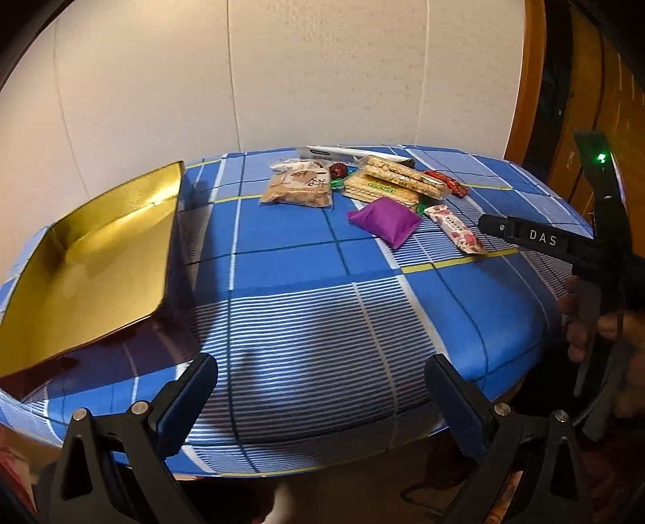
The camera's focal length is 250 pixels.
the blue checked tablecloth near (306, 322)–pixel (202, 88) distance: 46.3 centimetres
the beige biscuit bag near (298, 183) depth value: 26.6 centimetres
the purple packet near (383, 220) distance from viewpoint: 21.1 centimetres
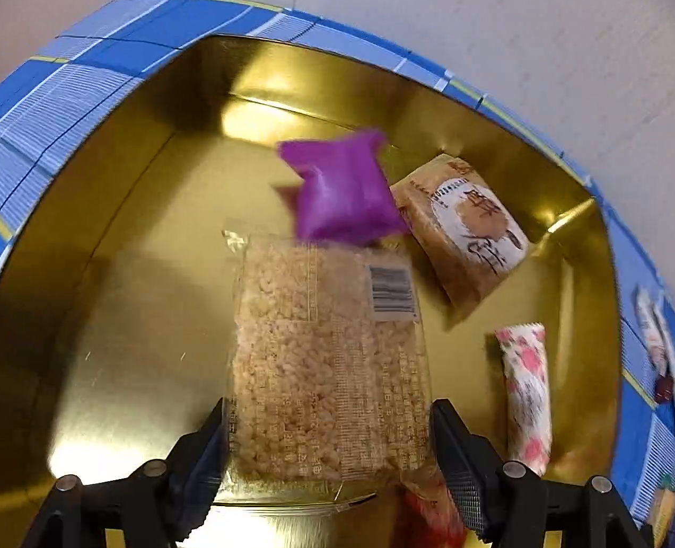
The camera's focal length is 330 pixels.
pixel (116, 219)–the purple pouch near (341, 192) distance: 11.9 centimetres
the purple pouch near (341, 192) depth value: 14.6 centimetres
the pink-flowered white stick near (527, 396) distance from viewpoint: 13.0 centimetres
